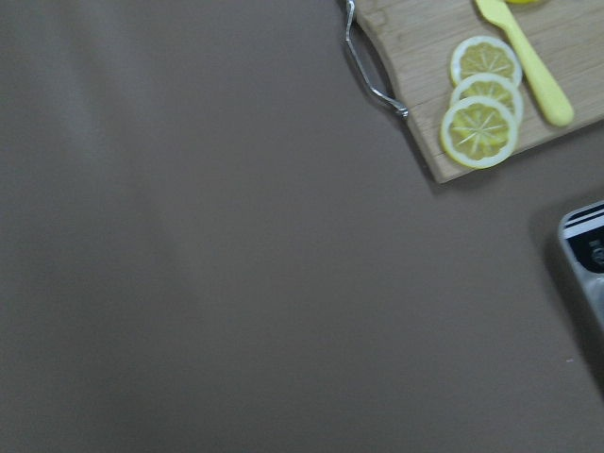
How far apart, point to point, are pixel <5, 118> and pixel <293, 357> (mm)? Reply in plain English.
I get 317 mm.

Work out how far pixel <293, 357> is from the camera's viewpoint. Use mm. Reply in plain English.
I'd estimate 338 mm.

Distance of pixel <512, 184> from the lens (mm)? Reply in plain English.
I'd estimate 359 mm.

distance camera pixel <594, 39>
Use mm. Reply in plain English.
The depth is 363 mm.

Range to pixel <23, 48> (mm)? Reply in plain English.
It's 386 mm away.

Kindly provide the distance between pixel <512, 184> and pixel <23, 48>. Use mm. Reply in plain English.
I get 438 mm.

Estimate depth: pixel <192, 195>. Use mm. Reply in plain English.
About 361 mm.

